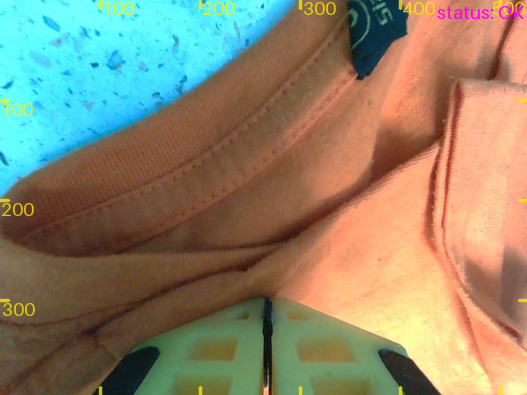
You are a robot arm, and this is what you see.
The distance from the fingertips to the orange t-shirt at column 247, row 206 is 1.5 inches.
